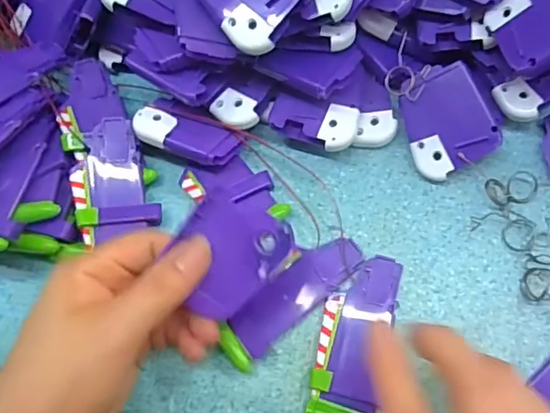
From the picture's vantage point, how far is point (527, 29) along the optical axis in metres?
0.26

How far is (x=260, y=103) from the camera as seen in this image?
33.0 centimetres

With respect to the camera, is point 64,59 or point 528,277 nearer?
point 528,277

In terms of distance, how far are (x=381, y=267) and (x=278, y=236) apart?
65mm

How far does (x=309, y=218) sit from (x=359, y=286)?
5.1 cm

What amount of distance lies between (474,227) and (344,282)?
3.23 inches

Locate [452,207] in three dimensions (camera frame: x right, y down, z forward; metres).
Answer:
(0.105, 0.001, 0.312)

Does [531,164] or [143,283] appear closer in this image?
[143,283]

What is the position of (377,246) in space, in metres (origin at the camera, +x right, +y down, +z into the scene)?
(0.061, 0.023, 0.315)

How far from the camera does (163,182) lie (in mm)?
356

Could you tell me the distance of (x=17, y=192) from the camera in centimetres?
33.5

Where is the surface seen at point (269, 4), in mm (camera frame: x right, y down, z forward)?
(-2, -107, 285)

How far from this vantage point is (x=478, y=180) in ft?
1.02

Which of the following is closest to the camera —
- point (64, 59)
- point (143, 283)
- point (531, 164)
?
point (143, 283)

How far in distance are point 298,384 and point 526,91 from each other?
0.21m

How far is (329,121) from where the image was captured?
12.52 inches

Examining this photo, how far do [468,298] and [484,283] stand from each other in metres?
0.01

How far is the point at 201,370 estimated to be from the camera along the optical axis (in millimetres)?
317

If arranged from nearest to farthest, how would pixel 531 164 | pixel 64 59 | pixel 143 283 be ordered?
pixel 143 283 < pixel 531 164 < pixel 64 59

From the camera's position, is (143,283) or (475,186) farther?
(475,186)

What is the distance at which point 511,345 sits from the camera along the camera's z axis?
0.929ft

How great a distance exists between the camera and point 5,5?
0.39m

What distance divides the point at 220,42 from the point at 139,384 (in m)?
0.19
